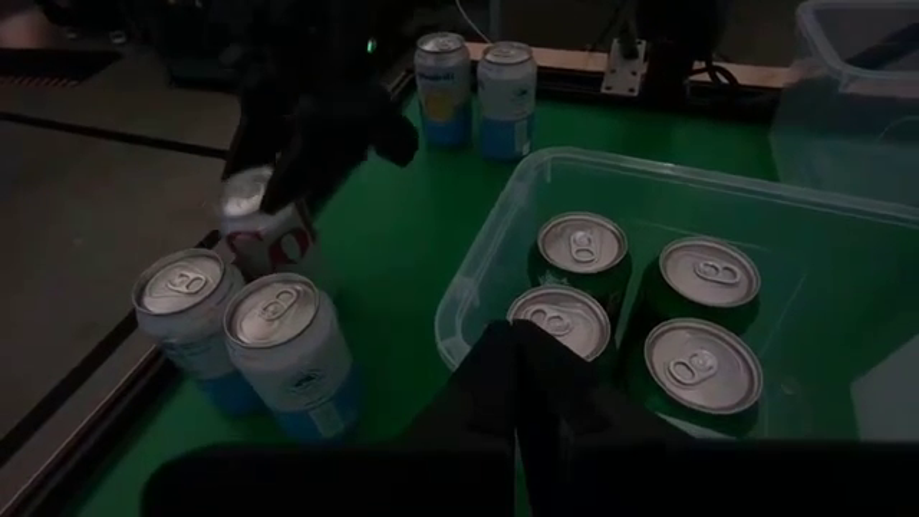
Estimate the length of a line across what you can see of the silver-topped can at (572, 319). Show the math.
Real span ~ 5.2 cm
Endpoints: (523, 293), (610, 339)
Span in pixels = sqrt((610 - 523)**2 + (339 - 293)**2) = 98 px
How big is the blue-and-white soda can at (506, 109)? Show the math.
Real span ~ 12.8 cm
Endpoints: (506, 42), (506, 160)
Span in pixels = 160 - 42 = 118 px
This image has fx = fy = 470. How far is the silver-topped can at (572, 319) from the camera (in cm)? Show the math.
Distance = focal length * real span / span in pixels = 470 * 5.2 / 98 = 24.9 cm
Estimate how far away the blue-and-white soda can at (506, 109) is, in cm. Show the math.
Distance = focal length * real span / span in pixels = 470 * 12.8 / 118 = 51.0 cm
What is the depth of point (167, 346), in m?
0.29
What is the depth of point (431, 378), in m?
0.37
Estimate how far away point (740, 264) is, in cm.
27.2
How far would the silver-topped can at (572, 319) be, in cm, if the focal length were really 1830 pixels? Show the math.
Distance = focal length * real span / span in pixels = 1830 * 5.2 / 98 = 97.1 cm
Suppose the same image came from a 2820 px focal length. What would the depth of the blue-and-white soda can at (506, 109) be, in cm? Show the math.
Distance = focal length * real span / span in pixels = 2820 * 12.8 / 118 = 305.9 cm
